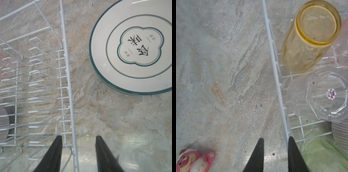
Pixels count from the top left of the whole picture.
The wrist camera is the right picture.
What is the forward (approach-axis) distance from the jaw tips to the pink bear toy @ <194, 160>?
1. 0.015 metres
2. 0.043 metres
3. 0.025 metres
2
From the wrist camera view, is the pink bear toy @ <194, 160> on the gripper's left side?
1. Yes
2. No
1
